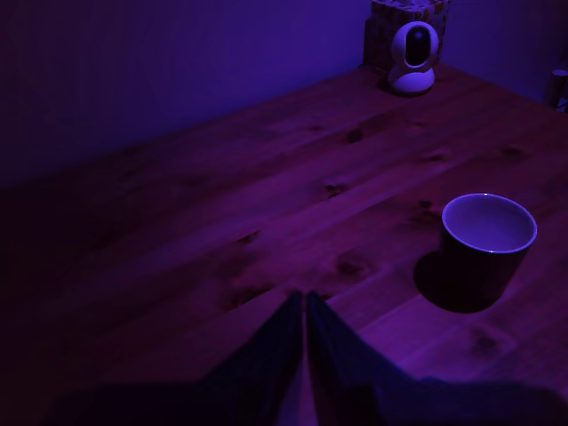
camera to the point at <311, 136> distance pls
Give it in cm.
approximately 63.1 cm
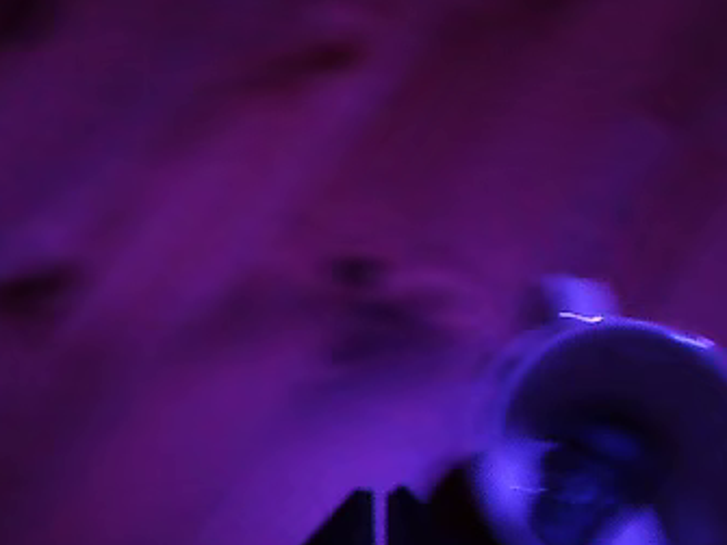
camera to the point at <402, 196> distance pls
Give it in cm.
approximately 39.2 cm
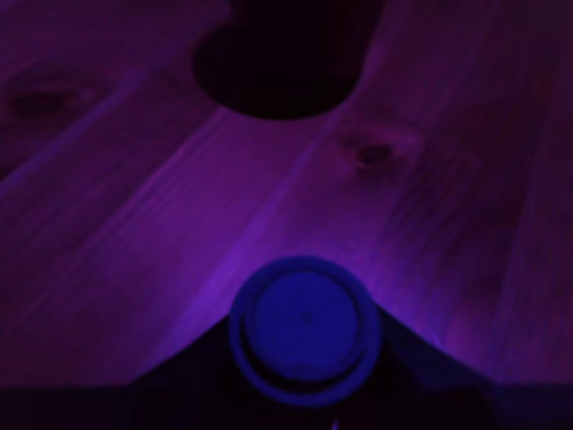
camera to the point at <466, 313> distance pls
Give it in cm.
approximately 13.7 cm
